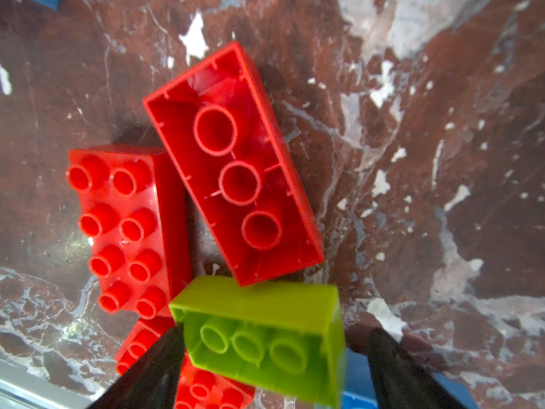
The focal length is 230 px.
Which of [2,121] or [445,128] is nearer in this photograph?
[445,128]

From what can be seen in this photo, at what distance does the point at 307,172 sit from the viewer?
0.295ft

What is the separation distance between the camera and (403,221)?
91 mm

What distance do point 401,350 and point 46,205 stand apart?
162mm

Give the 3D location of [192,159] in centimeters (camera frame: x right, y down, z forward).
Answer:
(-2.6, -1.3, 7.4)

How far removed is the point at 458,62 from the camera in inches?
2.87

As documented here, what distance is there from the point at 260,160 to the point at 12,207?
0.434ft

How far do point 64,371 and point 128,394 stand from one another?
14.7cm

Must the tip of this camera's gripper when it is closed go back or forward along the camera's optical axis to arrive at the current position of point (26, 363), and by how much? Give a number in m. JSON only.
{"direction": "forward", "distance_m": 0.062}

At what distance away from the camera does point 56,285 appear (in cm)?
12.8

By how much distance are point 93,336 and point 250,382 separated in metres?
0.11

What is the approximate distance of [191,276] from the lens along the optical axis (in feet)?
0.37

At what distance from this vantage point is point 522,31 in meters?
0.07

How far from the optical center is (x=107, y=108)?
0.09 m

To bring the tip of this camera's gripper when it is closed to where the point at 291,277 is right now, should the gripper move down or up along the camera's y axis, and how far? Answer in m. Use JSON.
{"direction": "up", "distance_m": 0.020}

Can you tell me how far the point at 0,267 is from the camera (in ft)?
0.42

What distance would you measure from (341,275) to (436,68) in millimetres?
79

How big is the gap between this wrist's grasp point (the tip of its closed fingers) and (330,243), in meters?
0.04

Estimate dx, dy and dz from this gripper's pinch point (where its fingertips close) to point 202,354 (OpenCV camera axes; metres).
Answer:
(-0.028, 0.008, 0.002)

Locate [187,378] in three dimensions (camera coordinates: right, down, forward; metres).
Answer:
(-0.040, 0.077, 0.108)

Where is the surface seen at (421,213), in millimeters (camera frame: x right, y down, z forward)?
(58, 3, 89)

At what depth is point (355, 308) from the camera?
0.11m

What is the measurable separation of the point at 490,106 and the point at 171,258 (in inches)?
4.89
